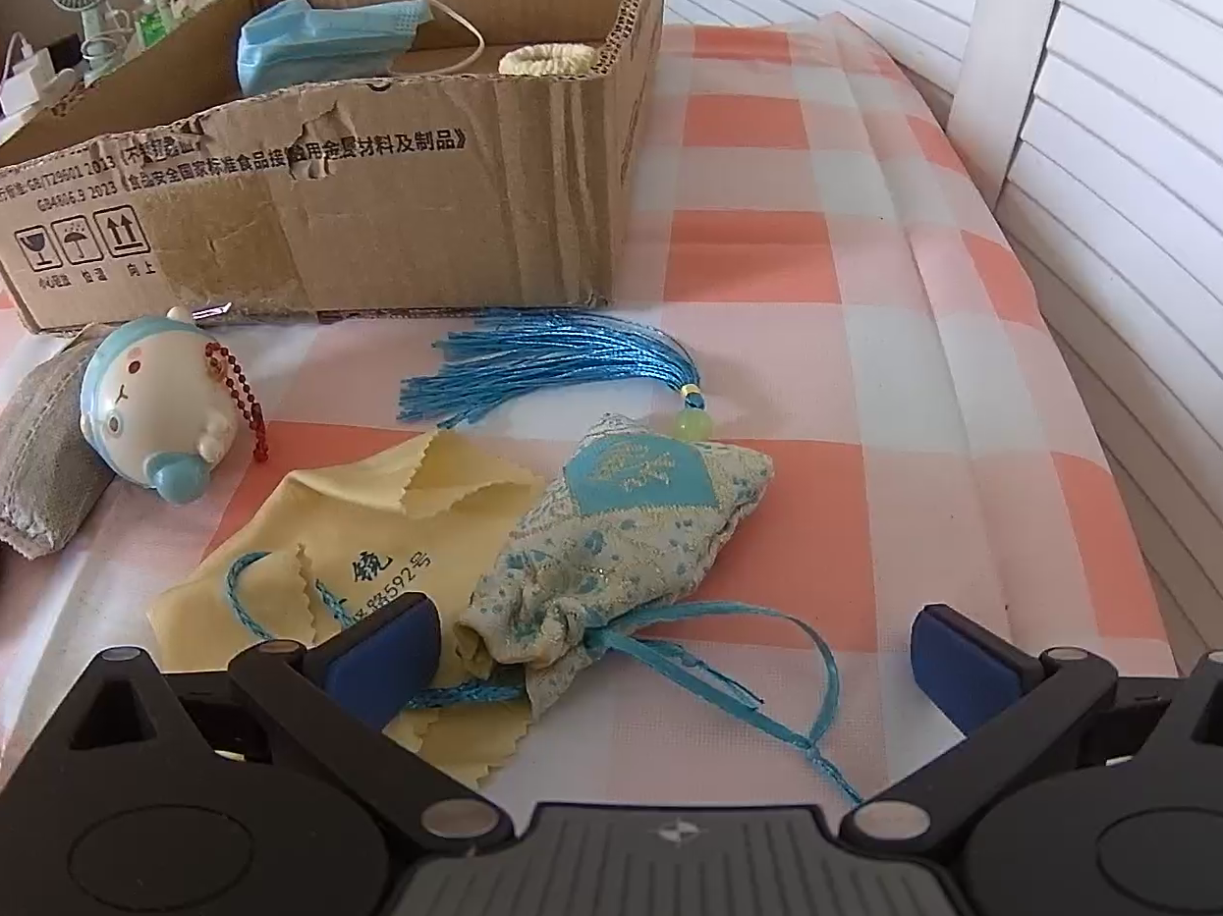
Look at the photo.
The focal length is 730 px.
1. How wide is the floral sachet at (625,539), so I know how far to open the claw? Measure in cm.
I'd say 3.4 centimeters.
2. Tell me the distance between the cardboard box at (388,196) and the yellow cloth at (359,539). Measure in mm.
I get 93 millimeters.
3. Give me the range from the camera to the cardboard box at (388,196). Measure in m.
Depth: 0.182 meters.
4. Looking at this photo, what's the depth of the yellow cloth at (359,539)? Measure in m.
I'd say 0.160 meters.
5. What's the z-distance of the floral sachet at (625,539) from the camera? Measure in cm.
It's 14.6 centimeters away.
